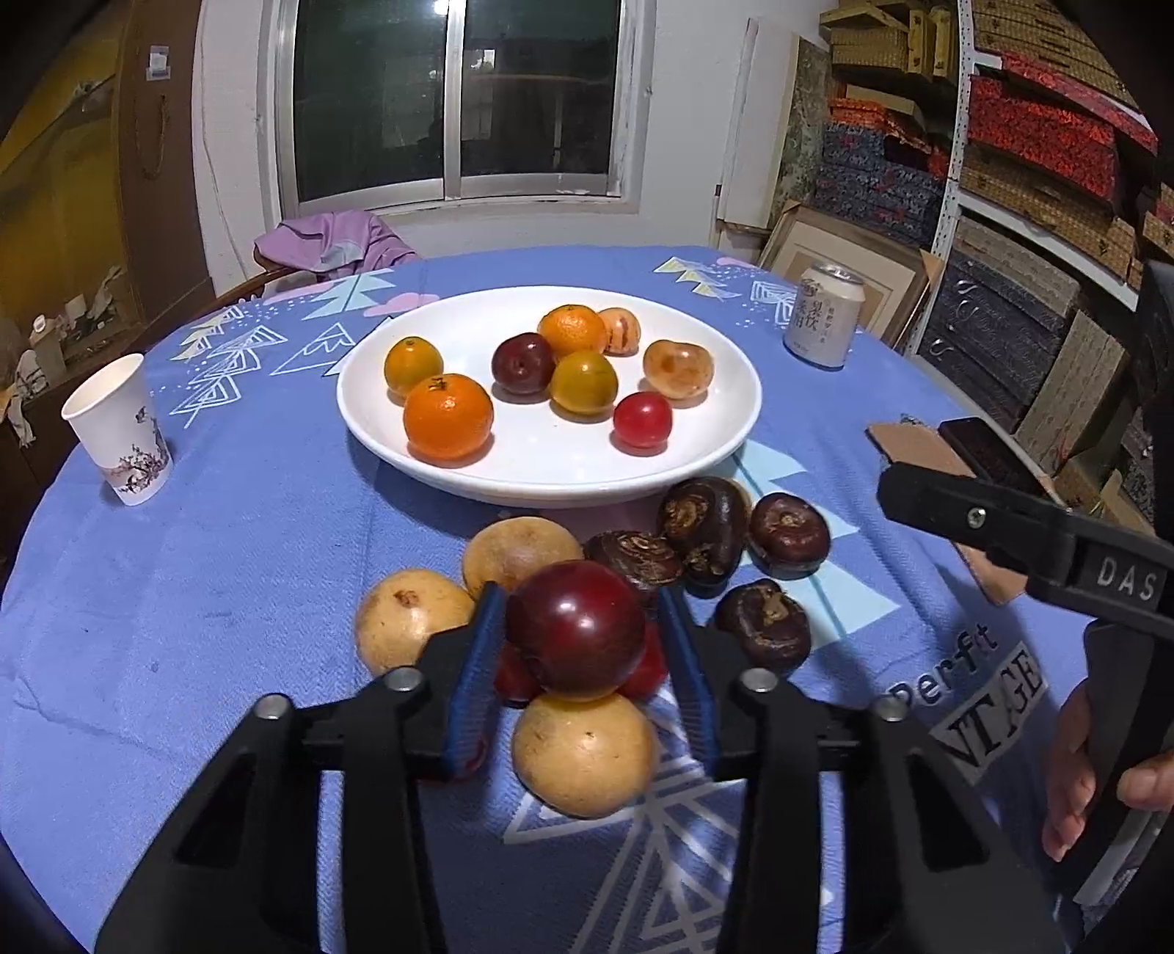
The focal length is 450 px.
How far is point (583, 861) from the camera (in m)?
0.105
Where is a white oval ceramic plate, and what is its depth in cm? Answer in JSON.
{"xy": [705, 463], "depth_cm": 19.1}
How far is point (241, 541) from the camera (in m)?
0.185
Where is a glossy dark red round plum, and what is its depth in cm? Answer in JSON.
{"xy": [577, 628], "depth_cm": 10.8}
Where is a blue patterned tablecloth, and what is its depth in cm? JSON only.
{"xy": [243, 544], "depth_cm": 18.3}
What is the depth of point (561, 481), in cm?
22.2
